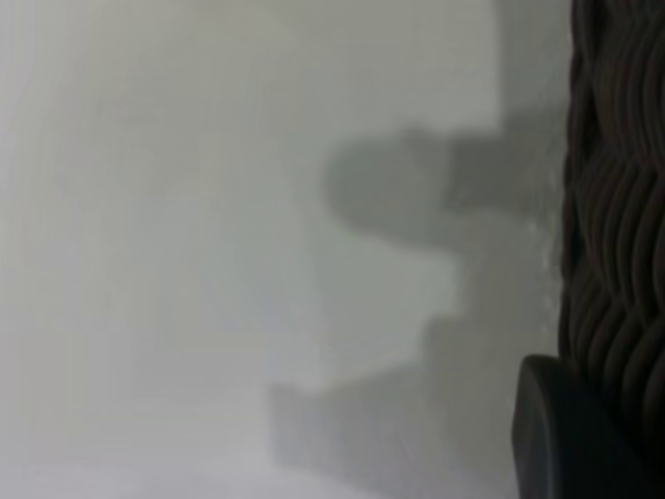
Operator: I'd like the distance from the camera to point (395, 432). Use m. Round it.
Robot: 0.20 meters
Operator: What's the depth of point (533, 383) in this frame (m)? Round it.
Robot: 0.12 meters
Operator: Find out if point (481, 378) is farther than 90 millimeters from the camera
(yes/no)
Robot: yes
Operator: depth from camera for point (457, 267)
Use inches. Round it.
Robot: 8 inches
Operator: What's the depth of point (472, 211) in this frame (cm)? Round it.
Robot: 19 centimeters
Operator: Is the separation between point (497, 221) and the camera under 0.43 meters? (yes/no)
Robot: yes
